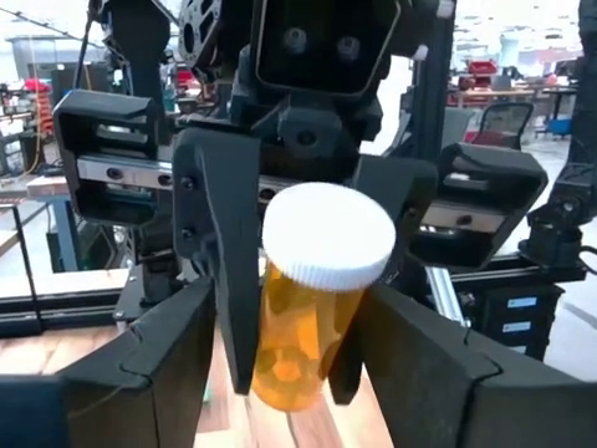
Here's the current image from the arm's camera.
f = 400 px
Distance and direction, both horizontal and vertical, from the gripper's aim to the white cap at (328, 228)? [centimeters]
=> 0.5 cm right; 2.7 cm up
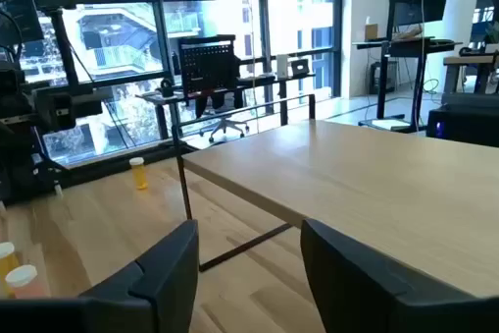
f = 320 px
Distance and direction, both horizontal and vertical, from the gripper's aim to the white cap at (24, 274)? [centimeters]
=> 20.8 cm left; 14.2 cm down
